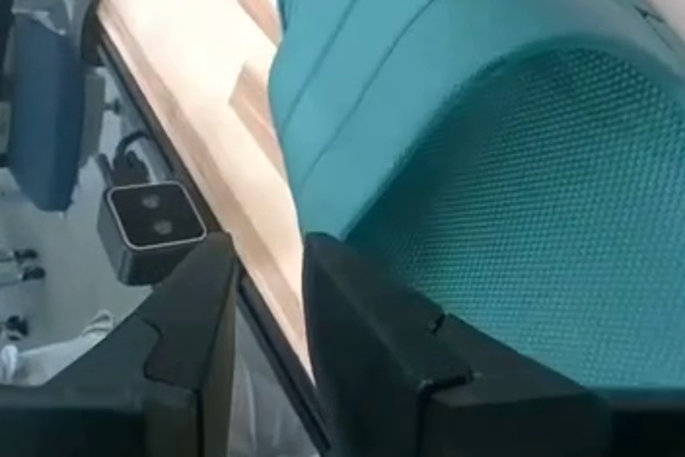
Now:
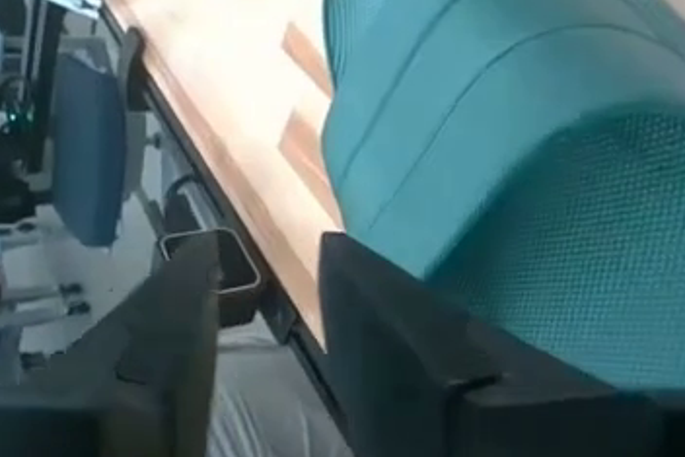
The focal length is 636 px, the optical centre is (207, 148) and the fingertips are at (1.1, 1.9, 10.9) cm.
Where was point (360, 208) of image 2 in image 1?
[302, 151]
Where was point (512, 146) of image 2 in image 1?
[448, 81]
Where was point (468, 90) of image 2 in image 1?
[408, 28]
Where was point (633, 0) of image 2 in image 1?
out of view
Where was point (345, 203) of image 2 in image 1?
[287, 147]
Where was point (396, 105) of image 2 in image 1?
[339, 47]
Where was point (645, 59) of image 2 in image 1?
out of view
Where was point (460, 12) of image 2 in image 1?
out of view
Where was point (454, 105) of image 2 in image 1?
[394, 45]
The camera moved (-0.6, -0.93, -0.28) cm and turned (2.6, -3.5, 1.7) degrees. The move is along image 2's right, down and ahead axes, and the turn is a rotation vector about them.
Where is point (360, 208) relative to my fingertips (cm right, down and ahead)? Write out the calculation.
In image 1: (302, 151)
Lens distortion: small
Without the rotation = (302, 151) rotated by (-2.6, 3.5, -1.7) degrees = (343, 177)
Parallax in y = 177 - 208 = -31 px
Pixels from centre = 177 - 148 = 29 px
Depth = (focal length * move down - pixels from centre * move ahead) / parallax = (636 * (-0.93) - 29 * (-0.28)) / (-31) = (-591.48 - (-8.12)) / (-31) = -583.36 / (-31) = 18.8 cm
Right of the camera = (x - centre x) * depth / focal length = (360 - 207) * 18.8 / 636 = 4.5 cm
Down from the camera = (y - centre y) * depth / focal length = (208 - 148) * 18.8 / 636 = 1.8 cm
From the fingertips = (right, down, depth) - fingertips = (4.5, 1.8, 18.8) - (1.1, 1.9, 10.9) = (3.4, -0.1, 7.9) cm
If I closed now, would that point be between the fingertips? no
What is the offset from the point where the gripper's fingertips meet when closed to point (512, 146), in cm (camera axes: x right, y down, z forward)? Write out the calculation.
In image 1: (448, 81)
Lens distortion: small
Without the rotation = (448, 81) rotated by (-2.6, 3.5, -1.7) degrees = (491, 101)
Parallax in y = 101 - 146 = -45 px
Pixels from centre = 101 - 148 = -47 px
Depth = (focal length * move down - pixels from centre * move ahead) / parallax = (636 * (-0.93) - (-47) * (-0.28)) / (-45) = (-591.48 - 13.16) / (-45) = -604.64 / (-45) = 13.4 cm
Right of the camera = (x - centre x) * depth / focal length = (512 - 207) * 13.4 / 636 = 6.4 cm
Down from the camera = (y - centre y) * depth / focal length = (146 - 148) * 13.4 / 636 = 0.0 cm
From the fingertips = (right, down, depth) - fingertips = (6.4, 0.0, 13.4) - (1.1, 1.9, 10.9) = (5.3, -1.9, 2.5) cm
If I closed now, would that point be between the fingertips? no
